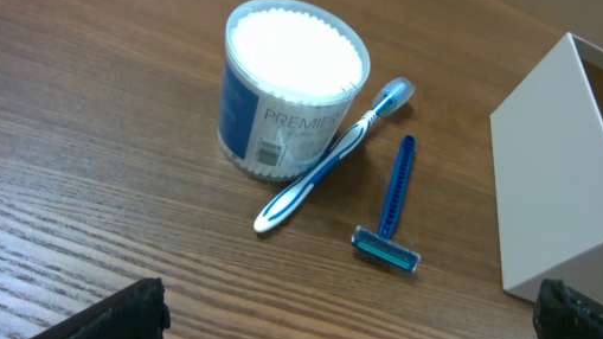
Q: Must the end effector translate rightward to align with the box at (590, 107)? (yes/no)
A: yes
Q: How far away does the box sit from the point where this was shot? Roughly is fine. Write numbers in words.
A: twenty-four centimetres
